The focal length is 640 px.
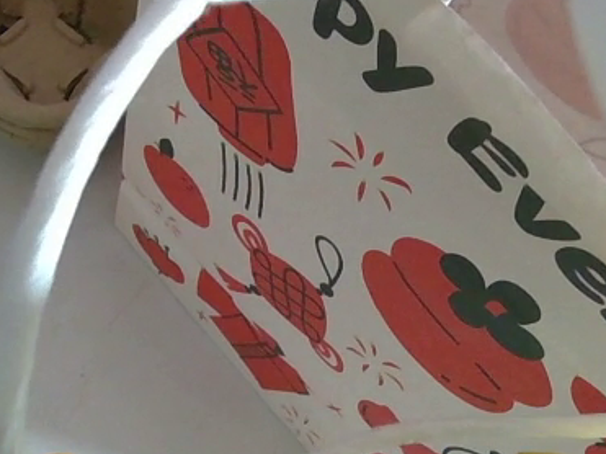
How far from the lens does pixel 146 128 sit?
222 millimetres

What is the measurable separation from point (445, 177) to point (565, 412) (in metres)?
0.062

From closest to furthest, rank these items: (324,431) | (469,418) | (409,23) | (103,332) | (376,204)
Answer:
(409,23)
(376,204)
(469,418)
(324,431)
(103,332)

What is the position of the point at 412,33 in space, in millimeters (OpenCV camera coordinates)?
(17, -31, 104)

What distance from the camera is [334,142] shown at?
0.475ft

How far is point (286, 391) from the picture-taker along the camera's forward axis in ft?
0.946

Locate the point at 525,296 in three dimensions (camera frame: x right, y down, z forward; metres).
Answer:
(0.044, 0.014, 0.127)

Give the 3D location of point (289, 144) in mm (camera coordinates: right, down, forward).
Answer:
(-3, -20, 160)

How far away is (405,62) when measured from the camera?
0.109 meters

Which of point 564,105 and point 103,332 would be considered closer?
point 564,105

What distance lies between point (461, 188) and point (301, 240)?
0.240 ft

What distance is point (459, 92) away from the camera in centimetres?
10.3

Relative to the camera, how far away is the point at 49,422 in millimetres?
287

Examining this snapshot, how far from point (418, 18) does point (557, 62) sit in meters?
0.146

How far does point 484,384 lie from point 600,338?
0.152 ft

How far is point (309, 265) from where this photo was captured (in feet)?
0.631

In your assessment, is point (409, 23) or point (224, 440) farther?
point (224, 440)

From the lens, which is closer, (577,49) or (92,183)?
(577,49)

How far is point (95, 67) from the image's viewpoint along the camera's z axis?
313mm

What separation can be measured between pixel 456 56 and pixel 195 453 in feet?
0.841

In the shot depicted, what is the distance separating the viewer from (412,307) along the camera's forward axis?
163 mm

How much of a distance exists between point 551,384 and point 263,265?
0.106 m

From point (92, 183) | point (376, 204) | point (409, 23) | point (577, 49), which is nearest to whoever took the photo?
point (409, 23)
